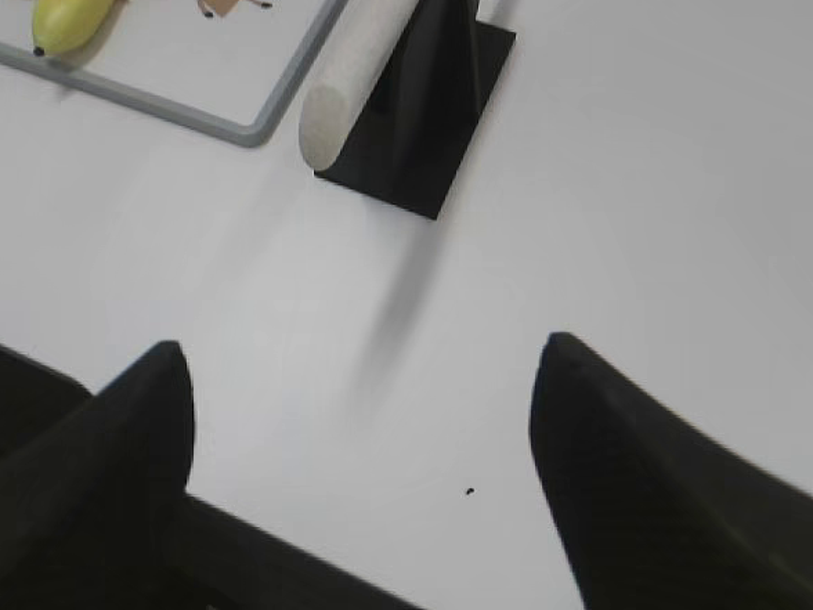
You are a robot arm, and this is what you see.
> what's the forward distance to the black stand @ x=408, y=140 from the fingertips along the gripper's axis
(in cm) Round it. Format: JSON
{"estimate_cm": 27}
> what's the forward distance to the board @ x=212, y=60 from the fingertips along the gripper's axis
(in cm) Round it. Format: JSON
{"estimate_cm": 35}
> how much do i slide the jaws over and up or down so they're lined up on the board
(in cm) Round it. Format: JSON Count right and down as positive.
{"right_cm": -9, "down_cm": -1}
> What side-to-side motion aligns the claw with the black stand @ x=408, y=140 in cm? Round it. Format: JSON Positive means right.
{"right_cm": 3}
